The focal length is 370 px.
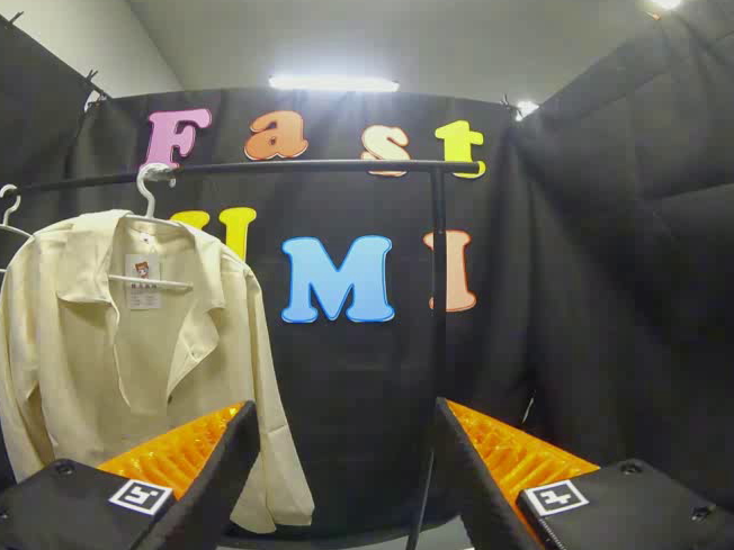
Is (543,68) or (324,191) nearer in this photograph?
(324,191)

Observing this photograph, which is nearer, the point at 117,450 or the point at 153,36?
the point at 117,450

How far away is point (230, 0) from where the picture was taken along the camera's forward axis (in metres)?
1.617

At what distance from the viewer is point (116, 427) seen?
410mm

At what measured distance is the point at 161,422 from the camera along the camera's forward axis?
472 mm

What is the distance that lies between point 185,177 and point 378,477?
119.7 centimetres

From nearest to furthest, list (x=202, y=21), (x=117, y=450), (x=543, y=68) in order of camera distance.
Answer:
(x=117, y=450) < (x=202, y=21) < (x=543, y=68)

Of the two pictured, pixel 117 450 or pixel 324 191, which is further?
pixel 324 191

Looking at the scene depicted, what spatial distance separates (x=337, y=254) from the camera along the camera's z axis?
1131mm

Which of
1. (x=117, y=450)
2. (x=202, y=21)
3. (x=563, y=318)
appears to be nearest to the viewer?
(x=117, y=450)

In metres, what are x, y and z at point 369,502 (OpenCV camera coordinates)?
(0.023, 0.942, 1.072)

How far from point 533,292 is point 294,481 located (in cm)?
94.1

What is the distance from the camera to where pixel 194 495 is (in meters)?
0.075

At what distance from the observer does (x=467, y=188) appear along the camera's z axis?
118.9 cm

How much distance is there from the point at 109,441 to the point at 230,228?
851mm

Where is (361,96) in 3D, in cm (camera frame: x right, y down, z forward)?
(-1.2, -77.5, 122.3)

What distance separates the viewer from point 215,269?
18.89 inches

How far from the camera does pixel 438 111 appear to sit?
1245mm

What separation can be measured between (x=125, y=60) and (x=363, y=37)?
1772mm

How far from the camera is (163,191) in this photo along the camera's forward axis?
1.081 metres

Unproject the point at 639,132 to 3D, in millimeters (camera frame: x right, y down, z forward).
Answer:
(703, -392, 652)

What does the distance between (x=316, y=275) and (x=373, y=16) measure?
2.188 m

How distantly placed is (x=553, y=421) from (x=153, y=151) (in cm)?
171.9
